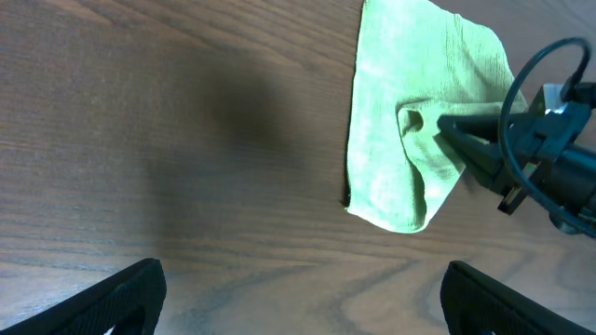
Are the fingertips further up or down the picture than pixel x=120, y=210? The fingertips are further down in the picture.
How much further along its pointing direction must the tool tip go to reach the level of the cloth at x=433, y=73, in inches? 11.8 in more.
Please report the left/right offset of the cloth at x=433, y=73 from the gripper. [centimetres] Probably 15.8 cm right.
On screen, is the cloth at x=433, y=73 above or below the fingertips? In the image, the cloth at x=433, y=73 is above the fingertips.
